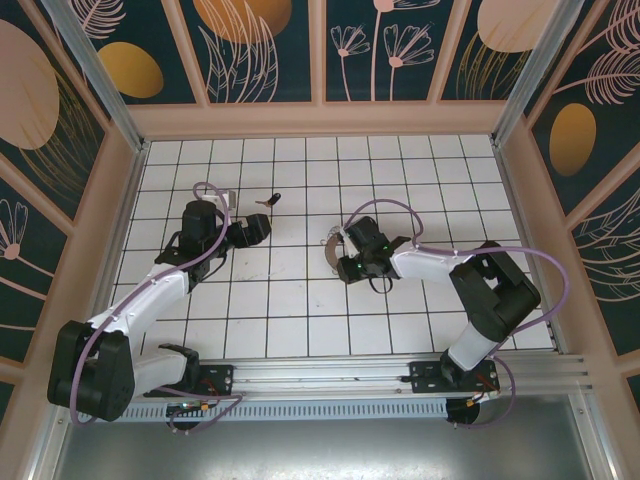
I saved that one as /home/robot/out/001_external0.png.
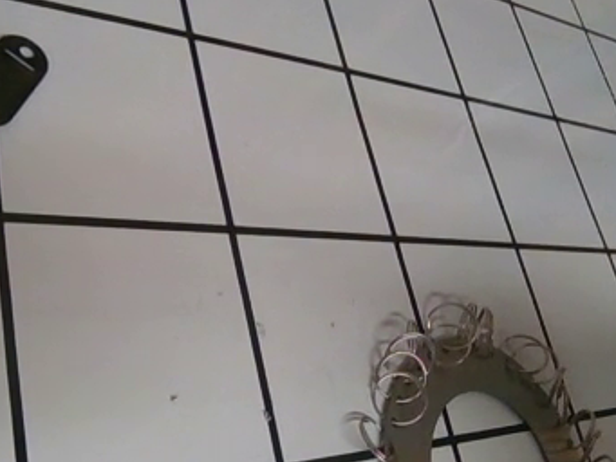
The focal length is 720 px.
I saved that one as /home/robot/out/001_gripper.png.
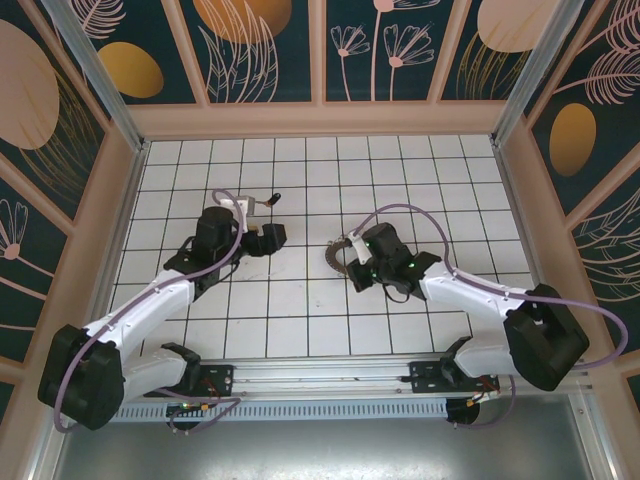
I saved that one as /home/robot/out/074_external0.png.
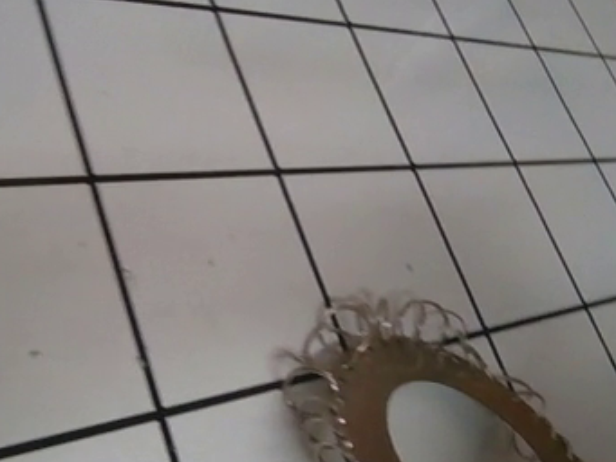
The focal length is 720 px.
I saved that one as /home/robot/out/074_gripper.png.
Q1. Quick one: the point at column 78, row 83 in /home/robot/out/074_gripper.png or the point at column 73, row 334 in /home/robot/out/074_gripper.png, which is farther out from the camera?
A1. The point at column 78, row 83 in /home/robot/out/074_gripper.png

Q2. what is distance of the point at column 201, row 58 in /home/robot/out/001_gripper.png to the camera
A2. 33.5 cm

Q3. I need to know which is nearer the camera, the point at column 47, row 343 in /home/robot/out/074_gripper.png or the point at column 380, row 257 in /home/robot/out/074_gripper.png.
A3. The point at column 47, row 343 in /home/robot/out/074_gripper.png

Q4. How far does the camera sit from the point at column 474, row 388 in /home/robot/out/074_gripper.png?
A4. 34.6 cm

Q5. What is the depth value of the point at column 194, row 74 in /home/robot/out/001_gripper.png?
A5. 32.8 cm

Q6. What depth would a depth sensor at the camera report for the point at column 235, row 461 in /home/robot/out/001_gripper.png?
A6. 25.9 cm

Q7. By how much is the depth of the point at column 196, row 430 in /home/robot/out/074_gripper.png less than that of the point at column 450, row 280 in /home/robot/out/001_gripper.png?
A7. 11.8 cm

